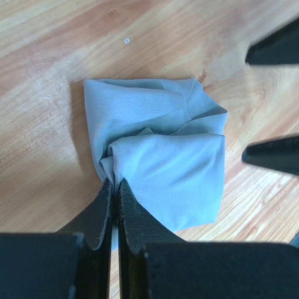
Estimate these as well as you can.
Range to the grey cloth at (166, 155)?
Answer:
0.154 meters
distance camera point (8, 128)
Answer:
0.120 meters
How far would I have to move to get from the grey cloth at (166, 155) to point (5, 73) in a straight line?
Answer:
0.092 meters
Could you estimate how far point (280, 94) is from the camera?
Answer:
0.237 meters
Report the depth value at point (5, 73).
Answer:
0.115 meters
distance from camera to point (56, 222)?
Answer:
0.142 meters
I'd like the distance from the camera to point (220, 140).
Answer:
0.175 meters
